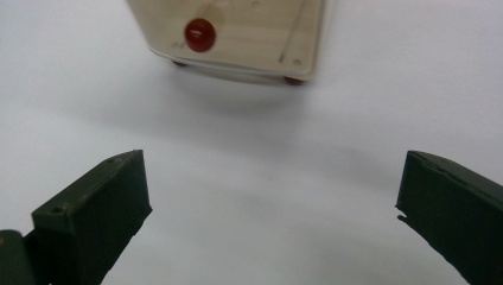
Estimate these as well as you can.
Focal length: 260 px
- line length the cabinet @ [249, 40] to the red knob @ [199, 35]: 38 millimetres
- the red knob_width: 20 millimetres
